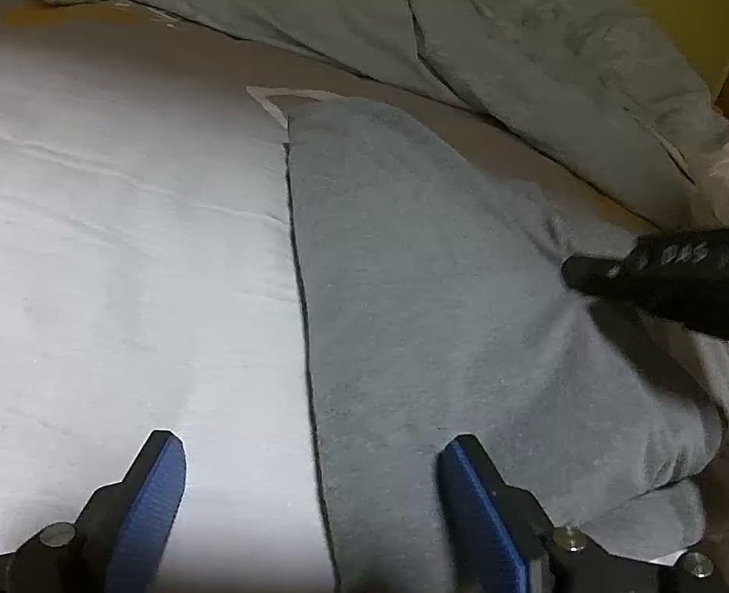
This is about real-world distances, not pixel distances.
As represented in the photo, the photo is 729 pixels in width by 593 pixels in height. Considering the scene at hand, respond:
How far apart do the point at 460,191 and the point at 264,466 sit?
0.172 metres

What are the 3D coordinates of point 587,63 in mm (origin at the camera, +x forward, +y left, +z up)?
(625, -354, 359)

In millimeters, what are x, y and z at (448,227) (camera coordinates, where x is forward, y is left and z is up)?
(205, -37, 30)

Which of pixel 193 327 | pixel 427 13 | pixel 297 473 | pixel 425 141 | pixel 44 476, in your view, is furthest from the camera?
pixel 427 13

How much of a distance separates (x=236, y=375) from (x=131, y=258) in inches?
2.20

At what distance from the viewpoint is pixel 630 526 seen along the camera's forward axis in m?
0.139

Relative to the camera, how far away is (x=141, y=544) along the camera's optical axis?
73 mm

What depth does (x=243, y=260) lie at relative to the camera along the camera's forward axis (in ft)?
0.554

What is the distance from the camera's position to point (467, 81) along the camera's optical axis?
46.0cm

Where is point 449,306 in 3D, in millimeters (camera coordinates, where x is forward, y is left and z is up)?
(170, -30, -3)

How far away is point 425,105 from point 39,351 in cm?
43.0

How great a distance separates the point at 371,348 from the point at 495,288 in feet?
0.226

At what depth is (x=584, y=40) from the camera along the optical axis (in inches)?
25.24

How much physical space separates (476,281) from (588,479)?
0.087 m

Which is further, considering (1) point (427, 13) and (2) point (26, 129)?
(1) point (427, 13)

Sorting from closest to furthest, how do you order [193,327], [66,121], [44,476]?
[44,476]
[193,327]
[66,121]

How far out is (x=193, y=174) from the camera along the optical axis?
19.9 cm

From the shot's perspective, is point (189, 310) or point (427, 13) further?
point (427, 13)

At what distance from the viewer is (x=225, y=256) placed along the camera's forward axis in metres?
0.166

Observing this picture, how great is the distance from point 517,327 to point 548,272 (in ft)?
0.198

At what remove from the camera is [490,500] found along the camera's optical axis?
9.1 centimetres

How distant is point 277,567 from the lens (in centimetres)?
9.4

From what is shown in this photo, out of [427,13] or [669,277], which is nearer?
[669,277]
